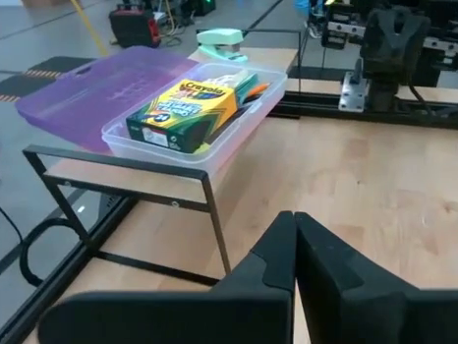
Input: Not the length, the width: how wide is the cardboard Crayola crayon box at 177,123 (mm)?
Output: 109 millimetres
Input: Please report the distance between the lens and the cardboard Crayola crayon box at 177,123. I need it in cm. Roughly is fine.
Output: 31 centimetres
